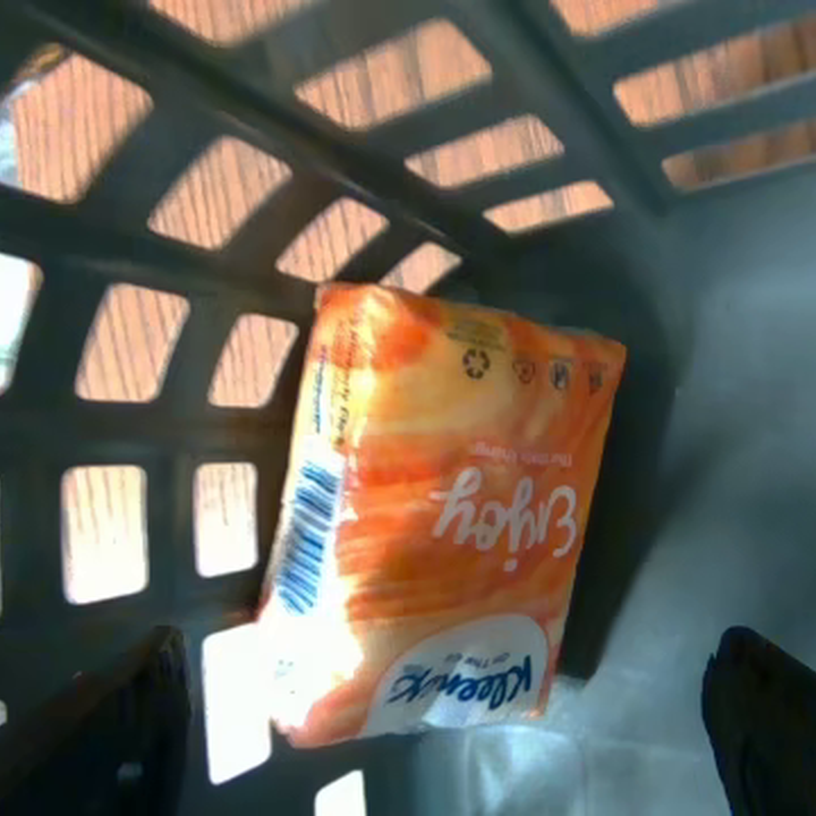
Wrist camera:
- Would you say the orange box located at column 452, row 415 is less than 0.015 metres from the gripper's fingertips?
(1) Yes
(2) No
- (2)
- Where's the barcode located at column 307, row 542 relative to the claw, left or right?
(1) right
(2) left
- (2)
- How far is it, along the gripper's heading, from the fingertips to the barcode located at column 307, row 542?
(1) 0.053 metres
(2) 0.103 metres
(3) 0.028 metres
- (3)
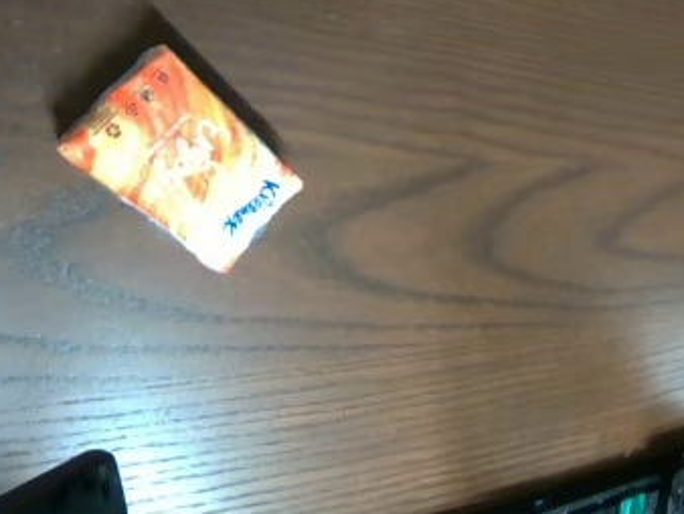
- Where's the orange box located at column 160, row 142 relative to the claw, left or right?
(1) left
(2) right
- (1)
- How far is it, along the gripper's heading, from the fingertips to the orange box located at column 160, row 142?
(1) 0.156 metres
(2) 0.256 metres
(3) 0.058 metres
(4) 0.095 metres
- (1)
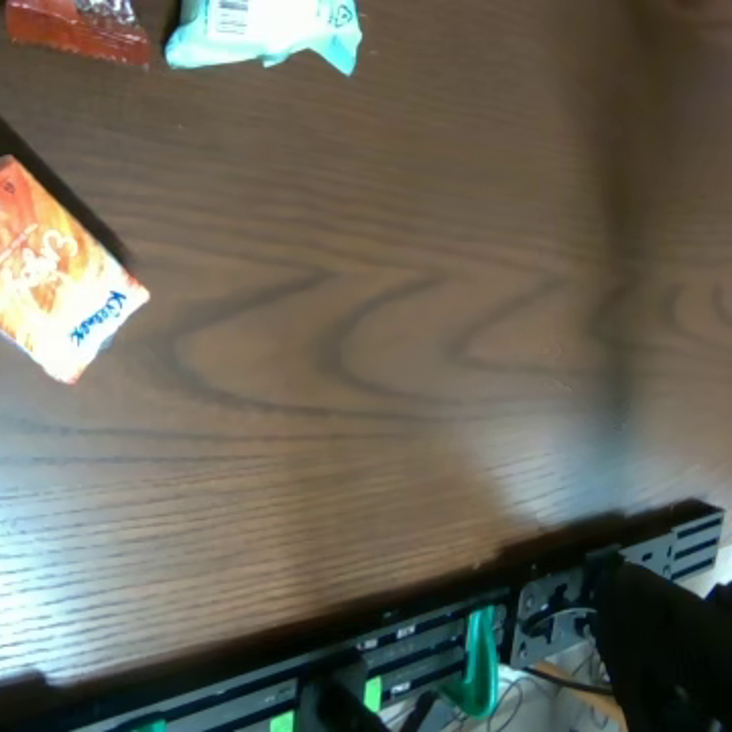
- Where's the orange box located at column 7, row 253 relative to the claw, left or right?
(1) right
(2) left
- (2)
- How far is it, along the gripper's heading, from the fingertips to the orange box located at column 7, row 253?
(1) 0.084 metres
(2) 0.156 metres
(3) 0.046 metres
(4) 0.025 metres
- (2)
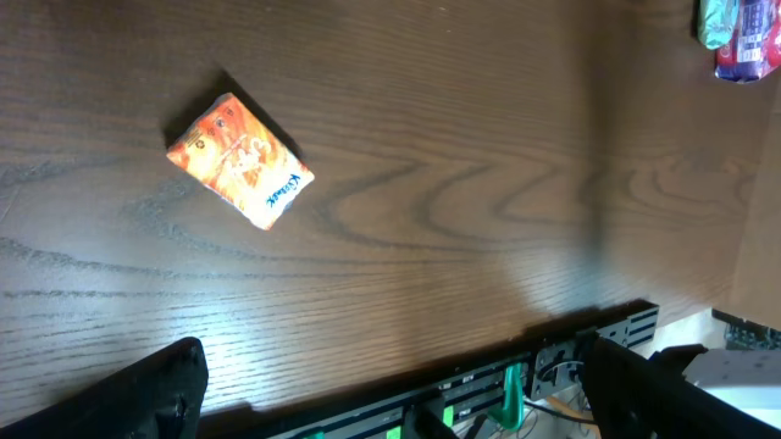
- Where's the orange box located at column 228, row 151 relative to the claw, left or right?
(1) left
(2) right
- (1)
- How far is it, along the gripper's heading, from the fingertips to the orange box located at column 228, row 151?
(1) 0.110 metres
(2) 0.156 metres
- (2)
